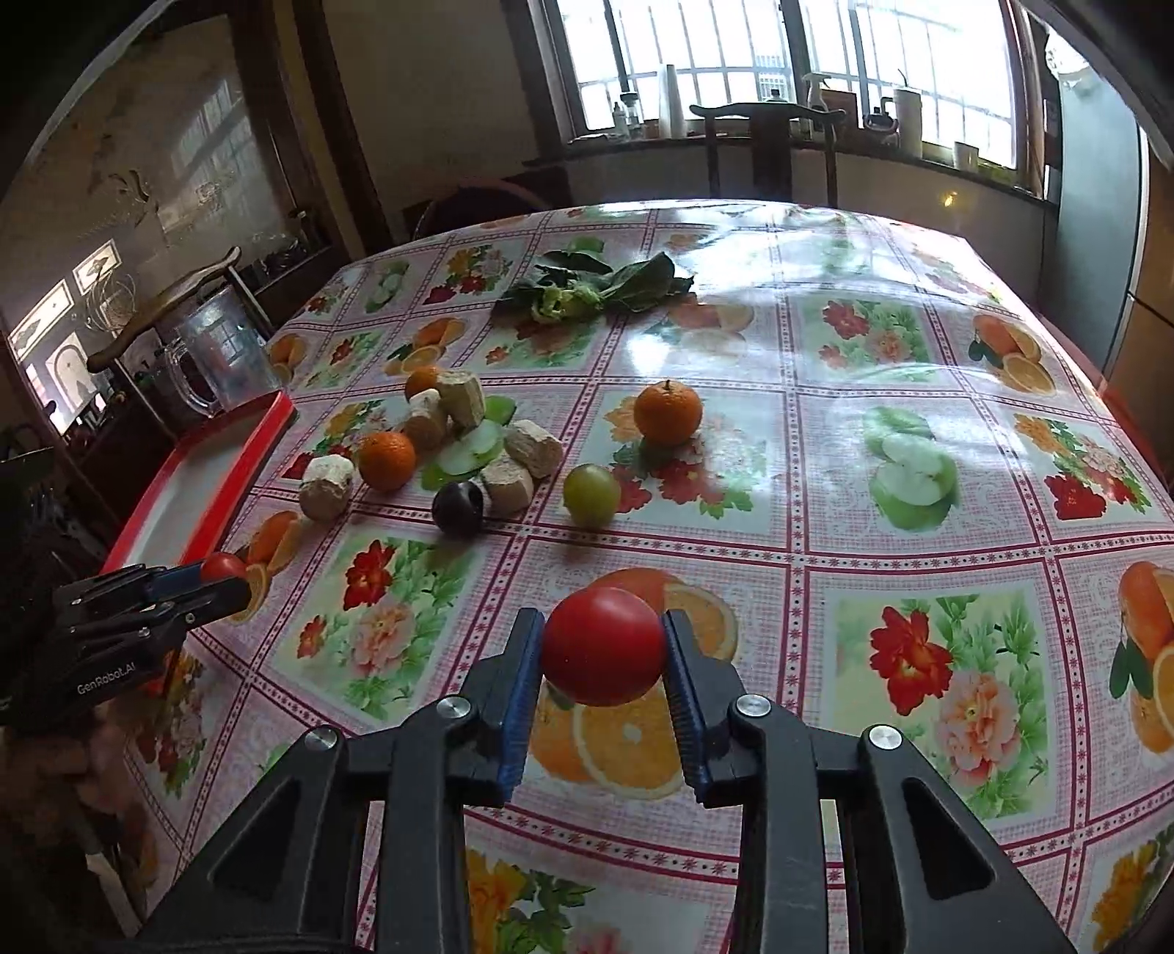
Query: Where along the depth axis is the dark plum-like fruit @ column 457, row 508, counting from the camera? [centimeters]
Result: Somewhere near 21 centimetres.
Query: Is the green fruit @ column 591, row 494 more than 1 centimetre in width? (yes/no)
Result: Yes.
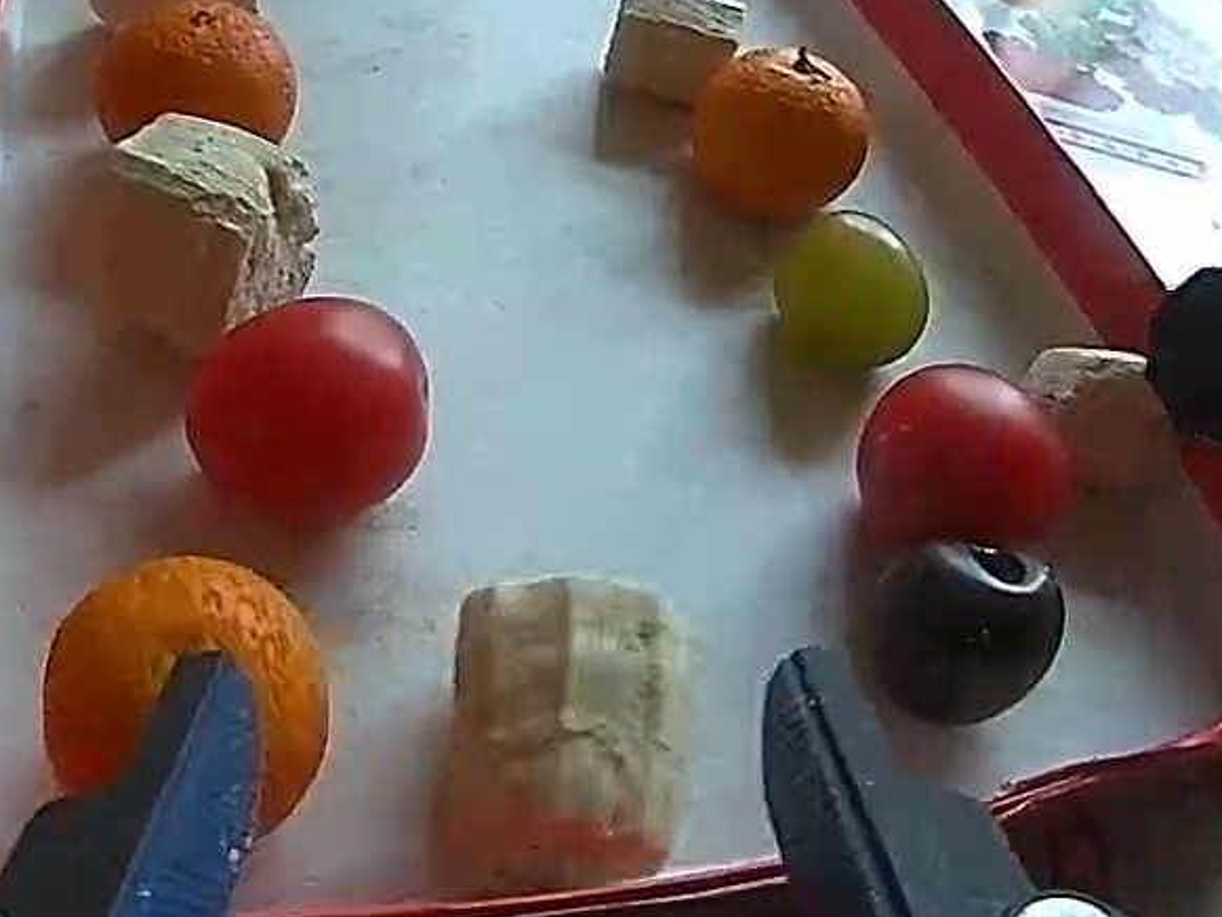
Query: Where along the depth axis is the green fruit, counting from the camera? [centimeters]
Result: Somewhere near 22 centimetres.
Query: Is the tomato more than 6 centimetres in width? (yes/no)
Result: No.
